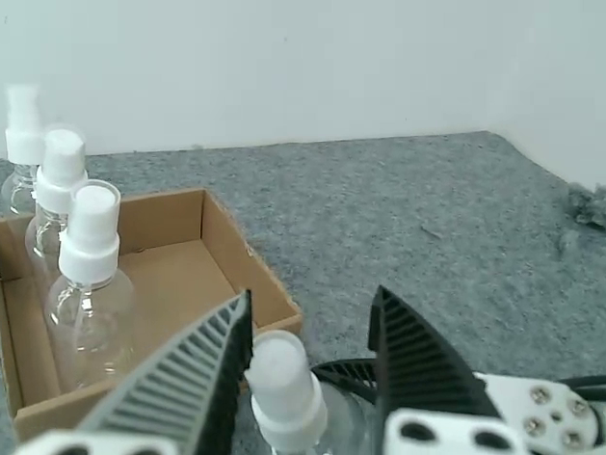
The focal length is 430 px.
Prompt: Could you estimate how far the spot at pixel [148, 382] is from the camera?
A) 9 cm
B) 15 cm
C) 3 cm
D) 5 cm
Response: A

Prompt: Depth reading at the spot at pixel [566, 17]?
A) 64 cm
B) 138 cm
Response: A

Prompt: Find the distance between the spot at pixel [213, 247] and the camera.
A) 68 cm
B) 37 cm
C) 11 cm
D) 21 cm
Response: B

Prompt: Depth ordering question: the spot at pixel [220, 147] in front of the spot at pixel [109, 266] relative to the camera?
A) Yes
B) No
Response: B

